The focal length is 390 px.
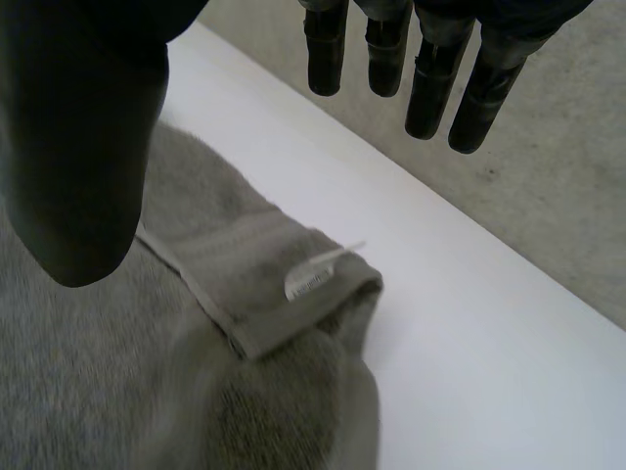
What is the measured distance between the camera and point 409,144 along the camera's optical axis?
66.0cm

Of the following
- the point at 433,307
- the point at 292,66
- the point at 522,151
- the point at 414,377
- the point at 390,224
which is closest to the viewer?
the point at 414,377

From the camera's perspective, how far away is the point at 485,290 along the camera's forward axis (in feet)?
1.46

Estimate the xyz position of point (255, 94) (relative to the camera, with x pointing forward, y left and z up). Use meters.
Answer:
(0.625, 0.087, 0.223)

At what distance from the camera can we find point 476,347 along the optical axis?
344 mm

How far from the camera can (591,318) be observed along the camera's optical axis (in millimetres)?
526

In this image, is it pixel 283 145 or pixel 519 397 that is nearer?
pixel 519 397

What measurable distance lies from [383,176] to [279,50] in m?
0.37

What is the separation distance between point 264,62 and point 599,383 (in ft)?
2.45

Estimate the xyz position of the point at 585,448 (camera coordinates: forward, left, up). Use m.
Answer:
(0.301, -0.217, -0.171)

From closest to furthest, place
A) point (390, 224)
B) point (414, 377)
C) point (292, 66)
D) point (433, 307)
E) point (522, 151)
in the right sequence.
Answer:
1. point (414, 377)
2. point (433, 307)
3. point (390, 224)
4. point (522, 151)
5. point (292, 66)

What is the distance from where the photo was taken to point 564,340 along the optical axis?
43.5cm

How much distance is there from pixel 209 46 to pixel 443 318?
25.94 inches

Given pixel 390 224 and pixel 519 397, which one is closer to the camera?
pixel 519 397

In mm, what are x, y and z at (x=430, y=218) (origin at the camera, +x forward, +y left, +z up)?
(545, -171, 18)

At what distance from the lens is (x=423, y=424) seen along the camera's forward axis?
25.0cm

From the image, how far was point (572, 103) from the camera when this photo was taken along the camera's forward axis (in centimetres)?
51.9

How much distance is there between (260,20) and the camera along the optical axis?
77.1 centimetres

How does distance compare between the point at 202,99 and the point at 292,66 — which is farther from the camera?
the point at 292,66

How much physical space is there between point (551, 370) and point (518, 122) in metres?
0.36

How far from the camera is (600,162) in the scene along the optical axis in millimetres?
517

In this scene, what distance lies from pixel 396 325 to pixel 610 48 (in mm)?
470

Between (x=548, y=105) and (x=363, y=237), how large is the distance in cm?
35.3
